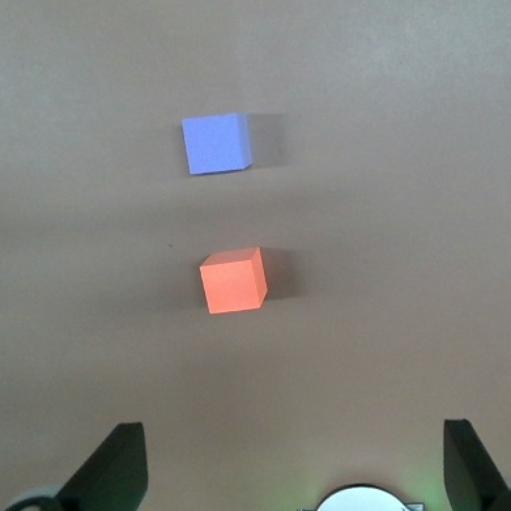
Query: To come at the orange block near 230,275 from its side facing away from the gripper, should you approach it from its left or right, in the camera's view?
Result: left
Query: Tearing strips off a print of this image starting at its top, which of the orange block near 230,275 or the blue block near 216,139 is torn away first?
Result: the blue block
